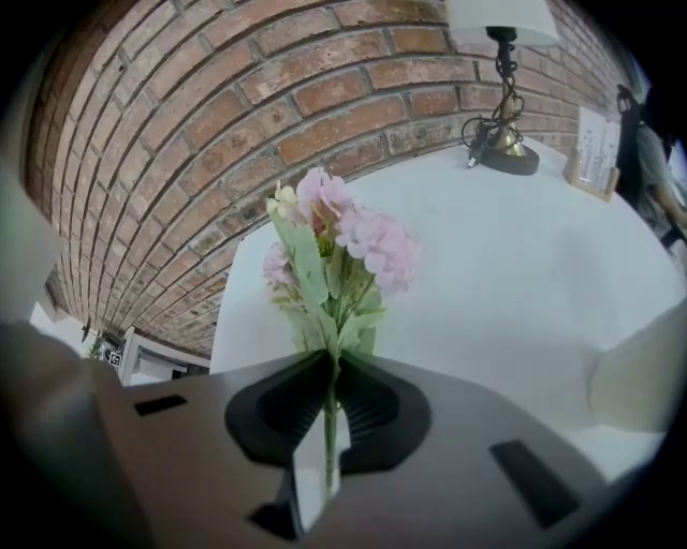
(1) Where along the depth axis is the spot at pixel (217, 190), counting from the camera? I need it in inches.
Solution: Around 9.5 inches
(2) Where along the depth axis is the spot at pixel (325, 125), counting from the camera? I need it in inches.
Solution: Around 8.0 inches
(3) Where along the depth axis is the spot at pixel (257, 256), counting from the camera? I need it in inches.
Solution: Around 10.2 inches
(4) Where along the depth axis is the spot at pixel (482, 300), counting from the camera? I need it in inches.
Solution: Around 4.1 inches
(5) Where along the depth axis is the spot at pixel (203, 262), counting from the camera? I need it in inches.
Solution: Around 13.9 inches
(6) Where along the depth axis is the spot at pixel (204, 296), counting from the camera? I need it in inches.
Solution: Around 17.7 inches
